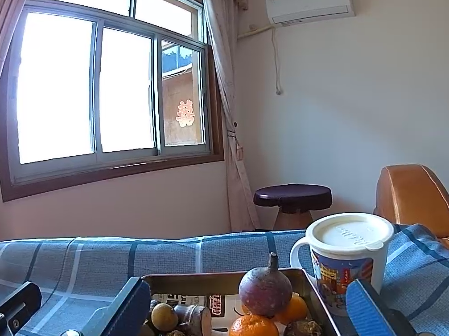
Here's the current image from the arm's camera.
For the purple fruit seen at (265, 287), the width is 4.7 cm.
